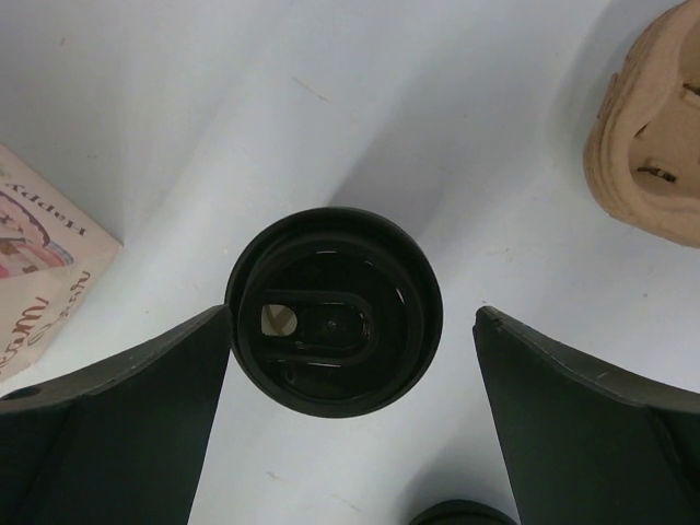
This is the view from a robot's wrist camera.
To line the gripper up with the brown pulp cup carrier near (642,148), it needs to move one hundred fifty-five millimetres to the right.
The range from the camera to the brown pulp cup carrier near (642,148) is two hundred twenty-seven millimetres.
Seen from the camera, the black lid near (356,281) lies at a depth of one hundred sixty millimetres.
